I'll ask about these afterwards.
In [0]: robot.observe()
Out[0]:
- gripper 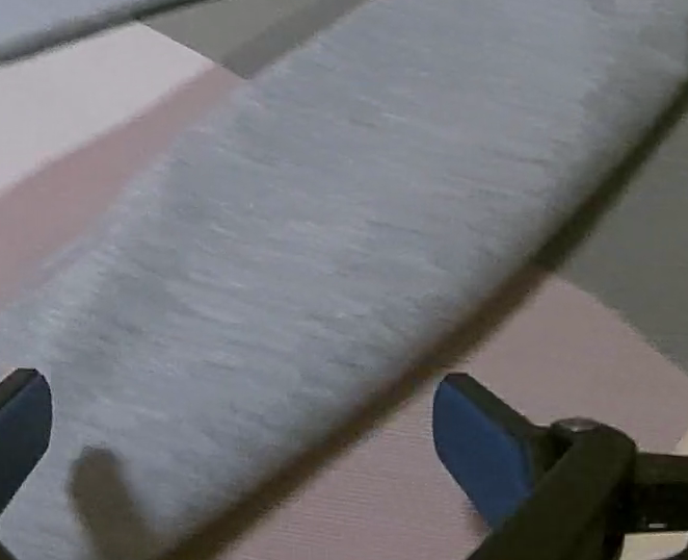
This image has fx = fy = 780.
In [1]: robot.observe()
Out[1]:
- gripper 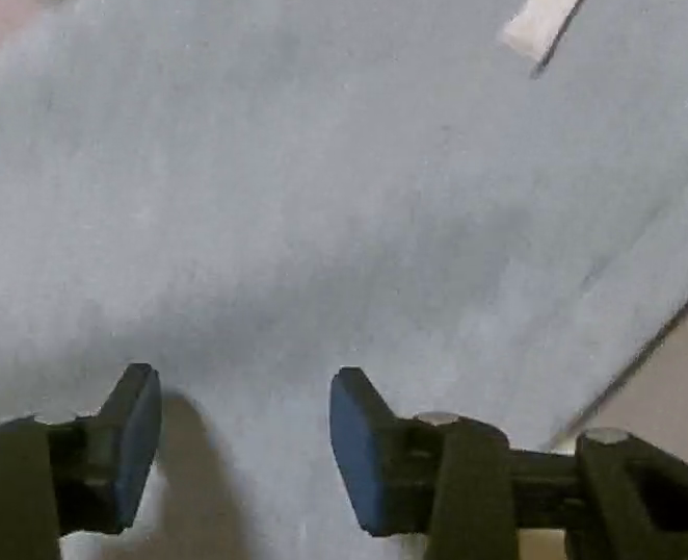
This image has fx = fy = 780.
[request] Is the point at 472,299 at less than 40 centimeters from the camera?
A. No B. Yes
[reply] B
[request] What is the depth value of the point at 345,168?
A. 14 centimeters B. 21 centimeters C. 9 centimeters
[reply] B
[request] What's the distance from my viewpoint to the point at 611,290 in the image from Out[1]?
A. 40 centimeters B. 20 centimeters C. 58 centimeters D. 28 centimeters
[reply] B
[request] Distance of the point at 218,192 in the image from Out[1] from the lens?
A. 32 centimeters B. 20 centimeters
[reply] B
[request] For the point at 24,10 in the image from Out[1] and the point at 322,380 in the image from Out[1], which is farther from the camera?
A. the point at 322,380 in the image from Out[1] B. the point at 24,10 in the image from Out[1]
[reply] B
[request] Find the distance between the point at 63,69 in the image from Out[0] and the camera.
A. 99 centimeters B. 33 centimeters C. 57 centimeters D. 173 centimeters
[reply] B
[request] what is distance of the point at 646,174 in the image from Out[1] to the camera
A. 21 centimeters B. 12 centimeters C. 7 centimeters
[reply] A
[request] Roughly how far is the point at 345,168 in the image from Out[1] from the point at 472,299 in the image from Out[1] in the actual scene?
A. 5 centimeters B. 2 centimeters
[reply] A
